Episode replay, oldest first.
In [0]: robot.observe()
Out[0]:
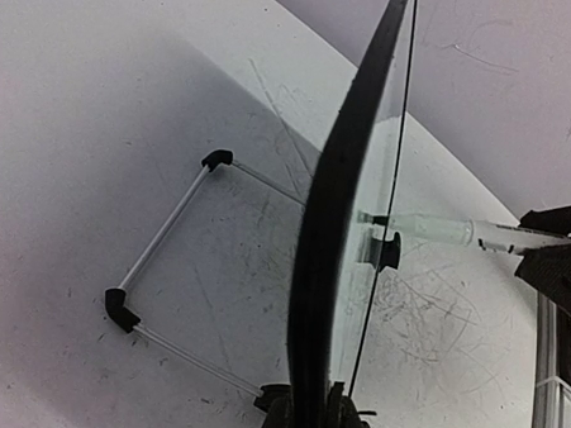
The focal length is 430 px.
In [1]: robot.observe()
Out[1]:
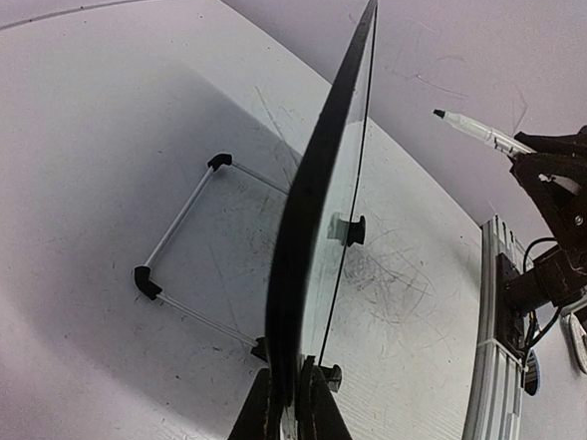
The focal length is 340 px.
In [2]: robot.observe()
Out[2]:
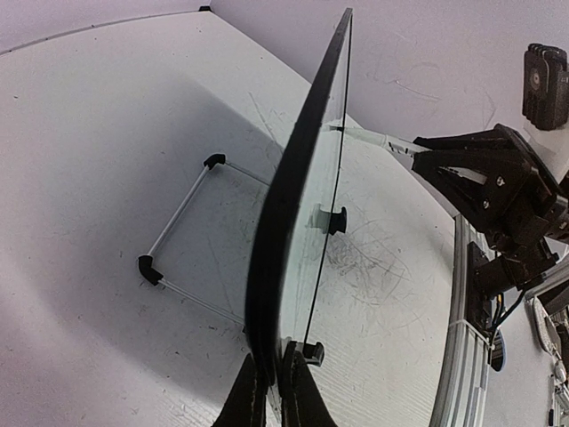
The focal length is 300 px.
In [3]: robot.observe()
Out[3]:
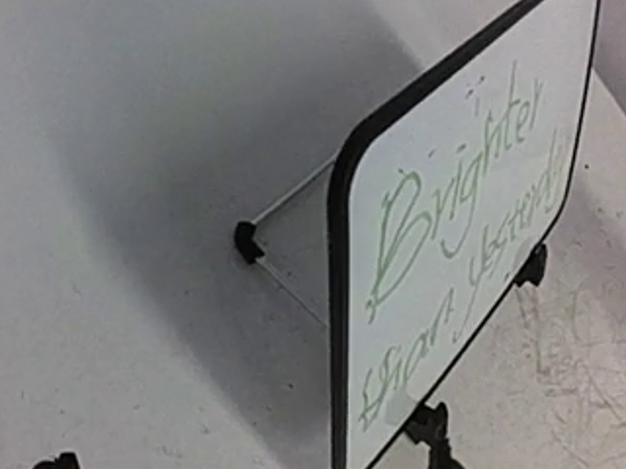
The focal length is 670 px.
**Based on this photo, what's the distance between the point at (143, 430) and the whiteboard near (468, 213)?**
7.5 inches.

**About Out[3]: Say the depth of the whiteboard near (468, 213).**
12.2 inches.

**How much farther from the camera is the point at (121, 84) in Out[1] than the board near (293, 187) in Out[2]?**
10.0 inches.

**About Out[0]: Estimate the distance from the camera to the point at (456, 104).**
22.0 inches.

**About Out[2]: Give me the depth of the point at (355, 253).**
14.1 inches.

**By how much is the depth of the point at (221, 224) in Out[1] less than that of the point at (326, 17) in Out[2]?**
8.5 inches.

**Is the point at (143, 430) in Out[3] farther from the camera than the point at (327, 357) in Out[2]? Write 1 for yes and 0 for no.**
1

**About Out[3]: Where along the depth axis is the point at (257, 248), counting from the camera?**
15.5 inches.

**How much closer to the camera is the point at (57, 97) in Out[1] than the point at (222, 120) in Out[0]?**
3.8 inches.

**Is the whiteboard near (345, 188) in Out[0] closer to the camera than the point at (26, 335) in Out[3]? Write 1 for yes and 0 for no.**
1

